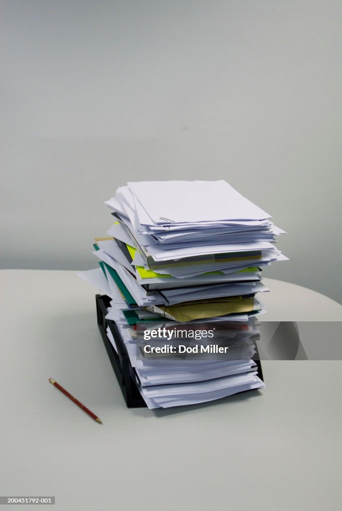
the pencil at pixel (75, 400) camera depth = 1.39m
the stack of papers at pixel (186, 284) camera depth = 1.35m
